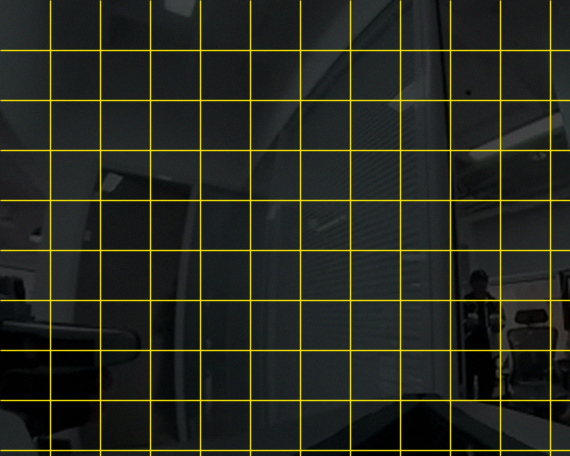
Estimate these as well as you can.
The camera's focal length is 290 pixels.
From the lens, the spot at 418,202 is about 2 ft away.
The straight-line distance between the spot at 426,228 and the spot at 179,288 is 8 ft.
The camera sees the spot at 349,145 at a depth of 3 ft.
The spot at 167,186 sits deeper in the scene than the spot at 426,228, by 7 ft.
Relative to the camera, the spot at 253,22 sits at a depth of 8 ft.
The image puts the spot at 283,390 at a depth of 4 ft.
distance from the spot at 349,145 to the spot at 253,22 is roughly 7 ft
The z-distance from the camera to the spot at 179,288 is 8 ft.
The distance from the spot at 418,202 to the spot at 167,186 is 8 ft.
